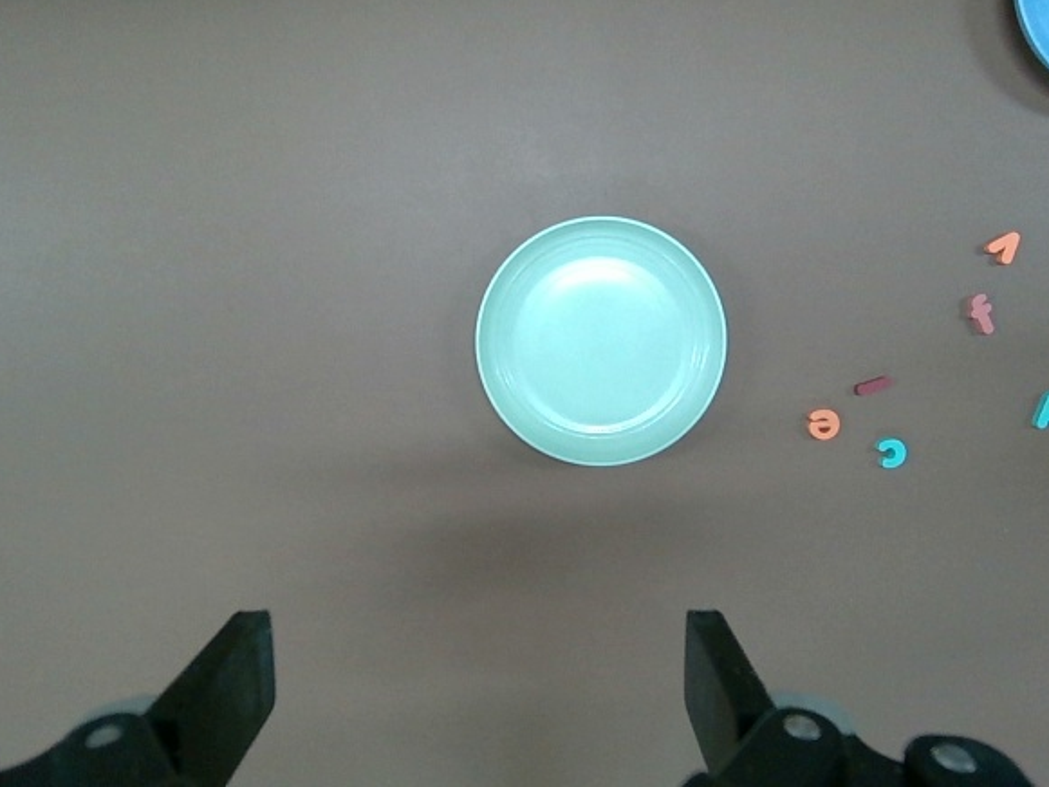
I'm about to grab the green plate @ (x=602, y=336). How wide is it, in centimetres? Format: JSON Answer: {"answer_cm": 19.7}
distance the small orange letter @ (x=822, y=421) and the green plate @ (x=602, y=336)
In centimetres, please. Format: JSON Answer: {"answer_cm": 19.6}
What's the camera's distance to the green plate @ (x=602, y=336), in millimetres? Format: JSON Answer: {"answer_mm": 568}
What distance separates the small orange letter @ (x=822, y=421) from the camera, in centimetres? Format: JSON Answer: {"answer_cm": 57.5}
